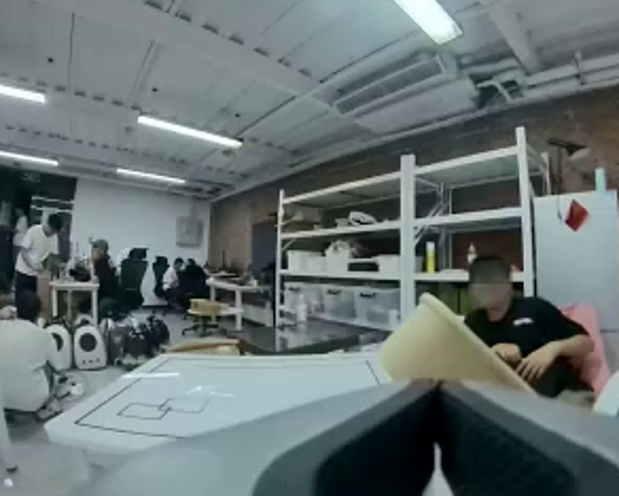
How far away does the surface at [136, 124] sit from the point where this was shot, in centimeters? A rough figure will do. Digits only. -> 453
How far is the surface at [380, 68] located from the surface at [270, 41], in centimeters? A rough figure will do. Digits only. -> 105
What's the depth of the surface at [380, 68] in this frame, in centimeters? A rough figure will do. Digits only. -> 277
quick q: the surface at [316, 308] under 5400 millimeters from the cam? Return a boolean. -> True
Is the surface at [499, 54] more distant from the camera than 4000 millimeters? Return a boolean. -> False
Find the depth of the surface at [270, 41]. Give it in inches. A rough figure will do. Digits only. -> 101
